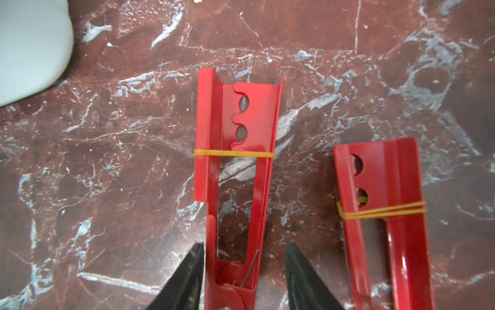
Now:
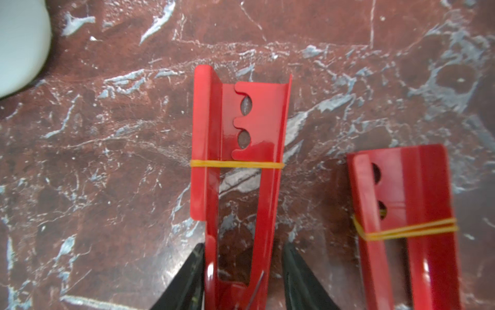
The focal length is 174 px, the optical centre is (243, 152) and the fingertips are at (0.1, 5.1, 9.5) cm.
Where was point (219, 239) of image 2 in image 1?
[219, 222]
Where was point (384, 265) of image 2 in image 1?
[361, 240]
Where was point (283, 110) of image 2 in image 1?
[276, 107]
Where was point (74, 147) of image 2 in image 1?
[92, 140]
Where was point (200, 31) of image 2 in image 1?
[204, 37]
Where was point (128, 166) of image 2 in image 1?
[139, 157]
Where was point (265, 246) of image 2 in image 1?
[259, 227]
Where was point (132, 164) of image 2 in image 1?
[142, 155]
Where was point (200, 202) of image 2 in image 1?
[203, 187]
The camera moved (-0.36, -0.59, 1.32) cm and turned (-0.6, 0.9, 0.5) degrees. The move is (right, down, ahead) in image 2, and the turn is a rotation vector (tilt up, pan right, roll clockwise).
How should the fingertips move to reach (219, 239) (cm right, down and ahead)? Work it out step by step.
Match in image 1: (219, 222)
Lens distortion: small
Without the rotation = (219, 222) rotated by (0.6, -0.9, -0.5) degrees = (217, 220)
Parallax in y = 220 - 239 = -19 px
Pixels from centre = 220 - 152 = 68 px
Depth = (focal length * move down - pixels from centre * move ahead) / parallax = (174 * (-0.59) - 68 * 1.32) / (-19) = (-102.66 - 89.76) / (-19) = -192.42 / (-19) = 10.1 cm
Right of the camera ≈ -1.4 cm
Down from the camera ≈ 4.7 cm
Offset = (right, down, depth) - fingertips = (-1.4, 4.7, 10.1) - (0.1, 5.1, 9.5) = (-1.5, -0.4, 0.6) cm
Between the fingers? maybe
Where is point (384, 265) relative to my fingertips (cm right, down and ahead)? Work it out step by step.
Match in image 1: (361, 240)
Lens distortion: small
Without the rotation = (361, 240) rotated by (0.6, -0.9, -0.5) degrees = (357, 236)
Parallax in y = 236 - 265 = -29 px
Pixels from centre = 236 - 152 = 84 px
Depth = (focal length * move down - pixels from centre * move ahead) / parallax = (174 * (-0.59) - 84 * 1.32) / (-29) = (-102.66 - 110.88) / (-29) = -213.54 / (-29) = 7.4 cm
Right of the camera ≈ 6.0 cm
Down from the camera ≈ 4.4 cm
Offset = (right, down, depth) - fingertips = (6.0, 4.4, 7.4) - (0.1, 5.1, 9.5) = (5.9, -0.7, -2.1) cm
Between the fingers? no
